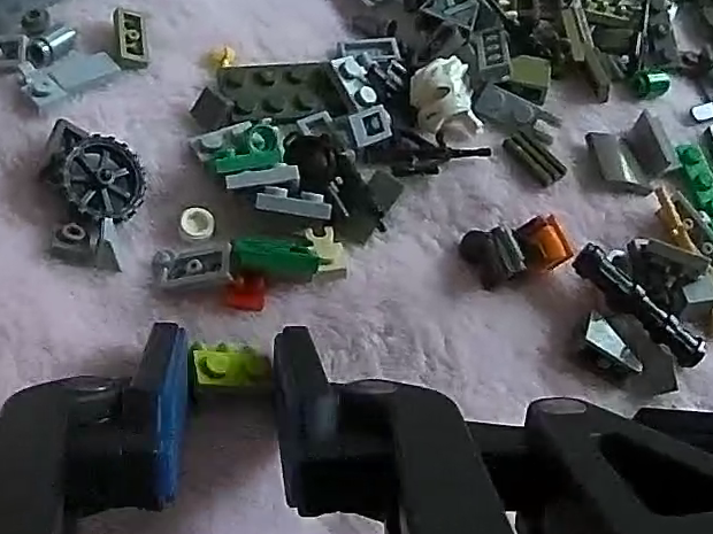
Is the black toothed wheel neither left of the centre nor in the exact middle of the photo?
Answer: no
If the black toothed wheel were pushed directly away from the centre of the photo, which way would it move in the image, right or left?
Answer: left
